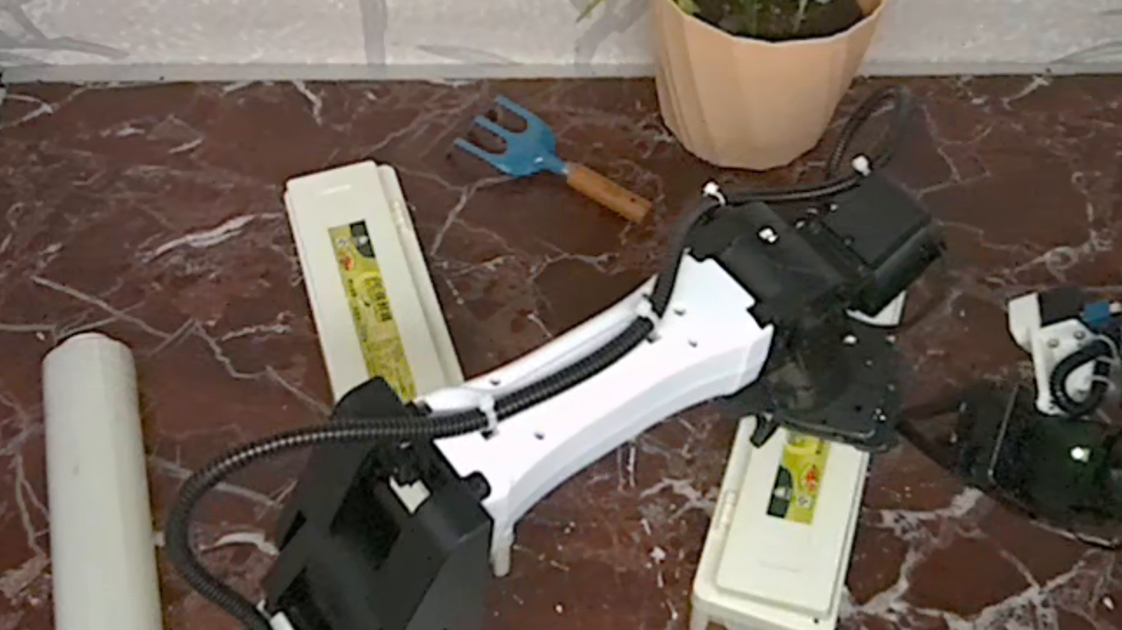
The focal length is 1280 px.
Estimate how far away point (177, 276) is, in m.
1.089
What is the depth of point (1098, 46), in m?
1.257
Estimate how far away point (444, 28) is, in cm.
123.3
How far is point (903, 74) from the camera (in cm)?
123.1
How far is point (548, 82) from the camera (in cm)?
122.9
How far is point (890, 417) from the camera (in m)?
0.803
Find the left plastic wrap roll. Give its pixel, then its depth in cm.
(105, 548), 88.3 cm
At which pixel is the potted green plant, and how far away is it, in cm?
(768, 20), 111.1 cm
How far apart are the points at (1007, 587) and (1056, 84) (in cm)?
52.0
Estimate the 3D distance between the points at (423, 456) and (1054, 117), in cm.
84.0
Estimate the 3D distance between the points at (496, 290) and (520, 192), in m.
0.108
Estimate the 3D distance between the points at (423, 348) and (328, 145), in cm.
30.8
